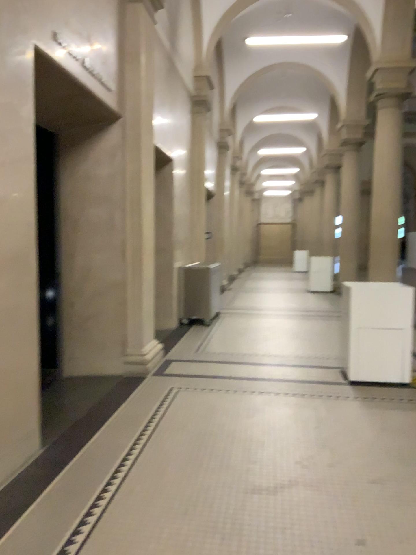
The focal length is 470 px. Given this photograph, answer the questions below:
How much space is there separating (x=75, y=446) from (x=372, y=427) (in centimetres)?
228

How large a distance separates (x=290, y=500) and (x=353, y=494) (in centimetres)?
39

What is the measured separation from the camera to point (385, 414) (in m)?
3.98

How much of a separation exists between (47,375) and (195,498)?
268 cm

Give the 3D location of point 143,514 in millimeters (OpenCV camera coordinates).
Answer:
(-354, 1279, 2506)

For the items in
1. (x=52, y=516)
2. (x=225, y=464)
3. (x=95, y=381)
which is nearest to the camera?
(x=52, y=516)

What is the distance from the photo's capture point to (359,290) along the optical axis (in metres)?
4.50

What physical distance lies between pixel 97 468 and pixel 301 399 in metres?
2.09

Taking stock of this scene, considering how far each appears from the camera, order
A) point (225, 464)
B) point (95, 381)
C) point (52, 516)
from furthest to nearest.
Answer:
point (95, 381) → point (225, 464) → point (52, 516)

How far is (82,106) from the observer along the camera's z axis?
4215 mm

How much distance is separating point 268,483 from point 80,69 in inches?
133

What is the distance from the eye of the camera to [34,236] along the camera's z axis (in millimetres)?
3125

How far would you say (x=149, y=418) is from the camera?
383 centimetres

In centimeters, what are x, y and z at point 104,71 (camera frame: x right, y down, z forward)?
(-97, -189, 431)

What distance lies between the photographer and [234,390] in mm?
4578

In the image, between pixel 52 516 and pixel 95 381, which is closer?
pixel 52 516

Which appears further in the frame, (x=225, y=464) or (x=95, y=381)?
(x=95, y=381)

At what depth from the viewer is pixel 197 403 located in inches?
165

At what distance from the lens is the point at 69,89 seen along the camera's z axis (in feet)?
12.5

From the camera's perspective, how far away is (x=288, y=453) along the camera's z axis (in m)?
3.22

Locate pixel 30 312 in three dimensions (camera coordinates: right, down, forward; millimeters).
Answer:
(-1174, 239, 3062)

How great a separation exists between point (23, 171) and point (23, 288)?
29.1 inches

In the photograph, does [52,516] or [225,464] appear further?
[225,464]
